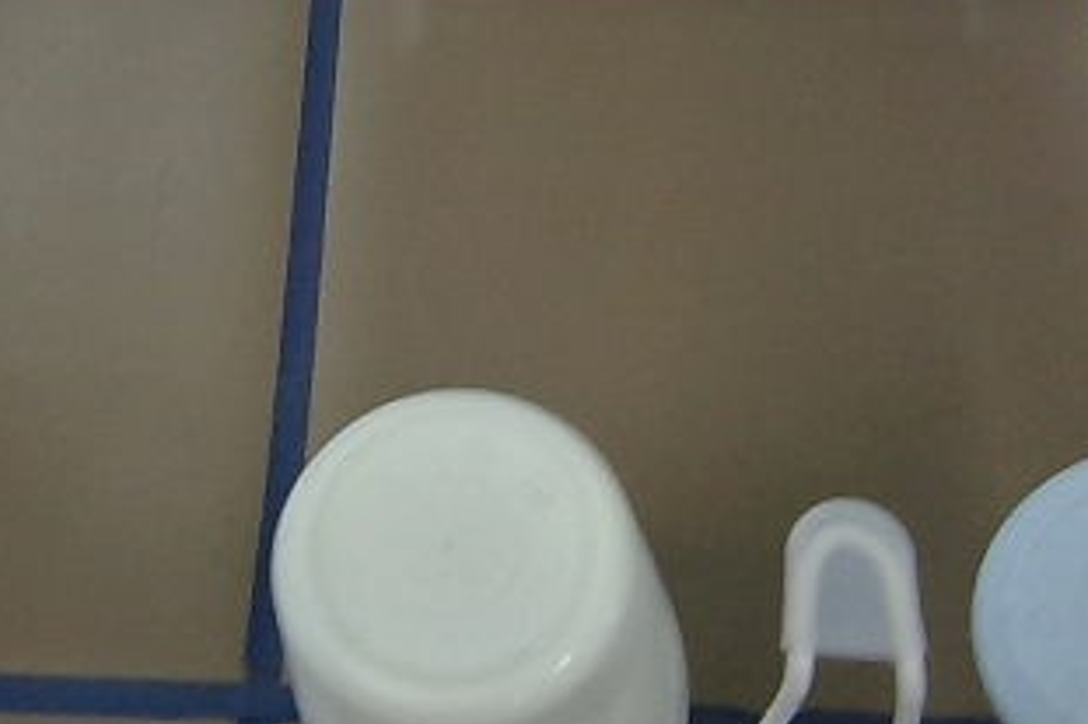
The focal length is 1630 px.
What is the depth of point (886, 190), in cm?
46.2
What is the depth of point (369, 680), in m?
0.244
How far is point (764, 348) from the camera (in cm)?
44.1
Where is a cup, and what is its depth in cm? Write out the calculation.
Position in the image: (474, 610)
Edge pixels: (298, 692), (659, 581)
Size in pixels = sqrt((659 - 298)**2 + (692 - 581)**2) = 378 px
Physical size ~ 5.9 cm
Distance from the camera = focal length * physical size / size in pixels = 1630 * 5.9 / 378 = 25.4 cm
